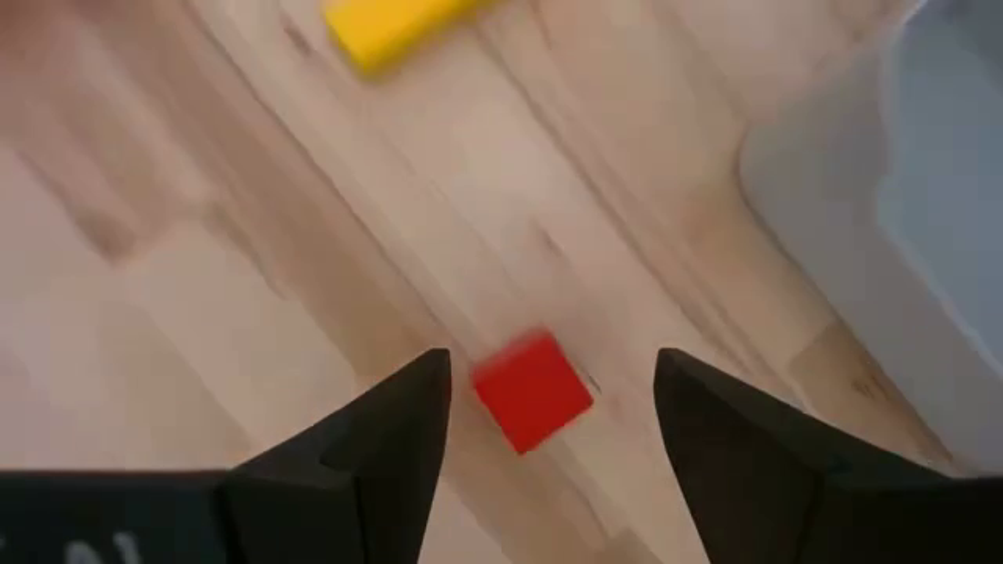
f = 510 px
the small red block at column 533, row 389 how wide
Around 32 mm across.
Judging from the image, how far is the small red block at column 533, row 389 from the yellow block at column 400, row 27?
approx 131 mm
What's the camera's distance to the small red block at column 533, row 389?
It's about 172 mm away.
